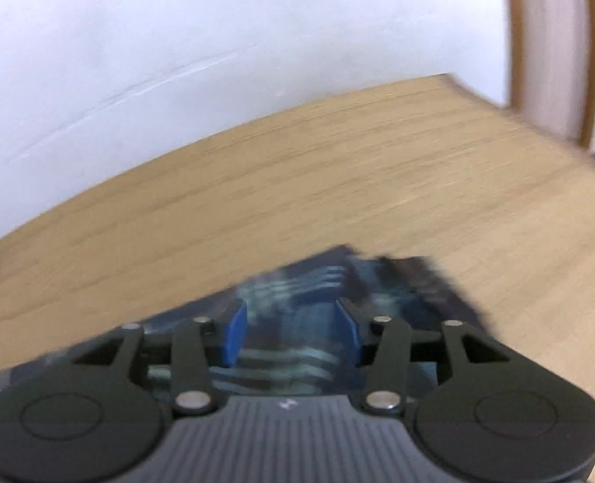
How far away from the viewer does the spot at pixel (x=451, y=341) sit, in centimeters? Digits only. 8
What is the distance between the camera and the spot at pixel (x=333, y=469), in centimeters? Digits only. 4
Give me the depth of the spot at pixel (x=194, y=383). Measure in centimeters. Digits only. 6
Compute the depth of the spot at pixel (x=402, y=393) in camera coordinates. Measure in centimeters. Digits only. 6
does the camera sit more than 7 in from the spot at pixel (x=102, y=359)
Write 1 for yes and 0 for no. 0
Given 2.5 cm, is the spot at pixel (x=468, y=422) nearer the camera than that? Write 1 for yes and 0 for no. 0
